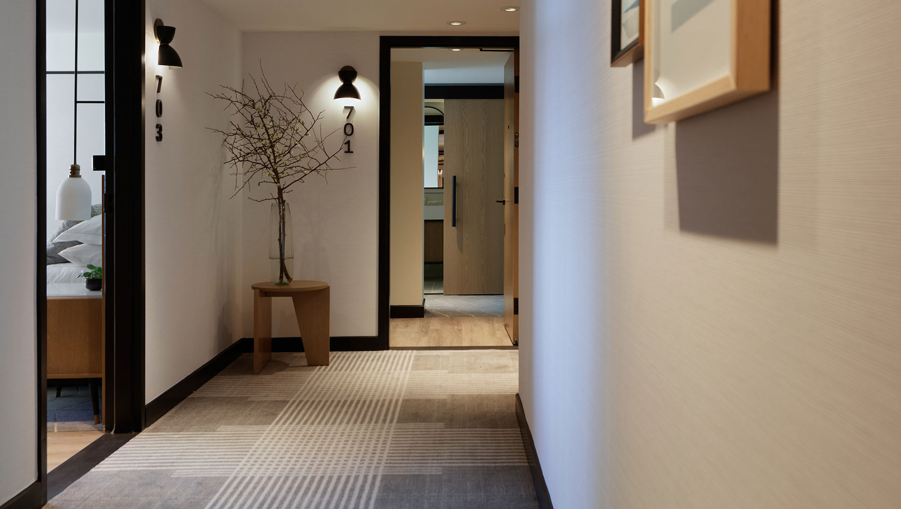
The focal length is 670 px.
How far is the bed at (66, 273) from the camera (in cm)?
367.4
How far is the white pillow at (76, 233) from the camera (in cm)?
358.0
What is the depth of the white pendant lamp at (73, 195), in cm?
329.5
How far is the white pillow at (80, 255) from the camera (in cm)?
355.7
